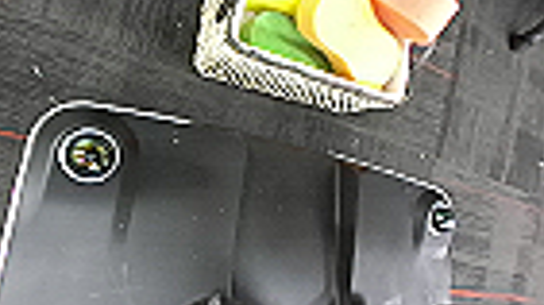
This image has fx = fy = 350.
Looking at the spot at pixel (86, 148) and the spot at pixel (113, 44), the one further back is the spot at pixel (113, 44).
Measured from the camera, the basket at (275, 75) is 61 centimeters away.
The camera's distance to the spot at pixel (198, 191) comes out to 40 centimeters.
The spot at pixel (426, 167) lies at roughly 100 centimeters from the camera.
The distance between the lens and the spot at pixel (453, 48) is 105 centimeters.
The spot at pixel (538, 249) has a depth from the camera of 131 centimeters.
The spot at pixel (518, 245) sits 125 centimeters from the camera.
